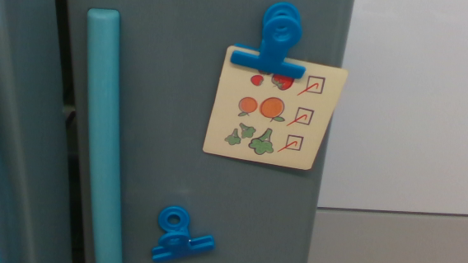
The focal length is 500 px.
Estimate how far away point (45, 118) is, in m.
0.318
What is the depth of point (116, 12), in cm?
30.5
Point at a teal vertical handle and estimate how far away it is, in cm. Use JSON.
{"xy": [105, 160], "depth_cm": 33.0}
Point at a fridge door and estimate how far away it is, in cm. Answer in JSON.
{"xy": [212, 29], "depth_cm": 31.3}
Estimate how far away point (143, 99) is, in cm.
33.5
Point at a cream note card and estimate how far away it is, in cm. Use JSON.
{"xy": [274, 116], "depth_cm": 32.8}
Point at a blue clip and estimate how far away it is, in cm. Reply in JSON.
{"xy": [276, 37], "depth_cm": 29.7}
